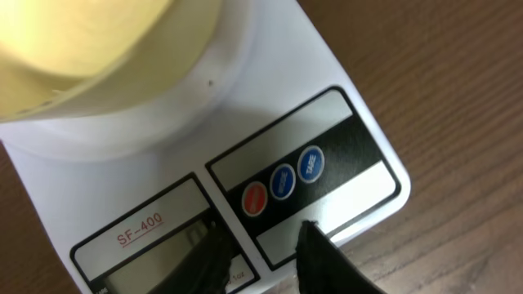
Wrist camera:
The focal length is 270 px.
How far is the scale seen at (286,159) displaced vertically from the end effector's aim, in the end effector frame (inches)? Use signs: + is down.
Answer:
-0.7
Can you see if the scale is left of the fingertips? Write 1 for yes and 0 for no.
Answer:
0
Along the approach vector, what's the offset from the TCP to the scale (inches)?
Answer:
1.2
